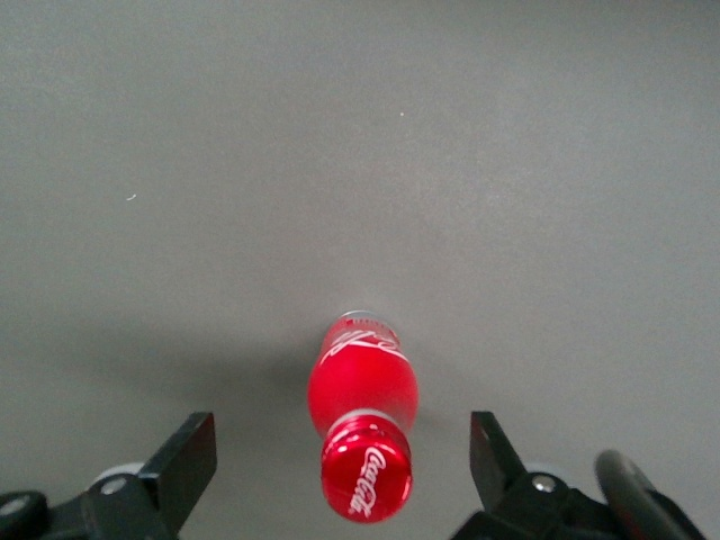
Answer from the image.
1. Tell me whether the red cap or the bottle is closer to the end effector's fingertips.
the bottle
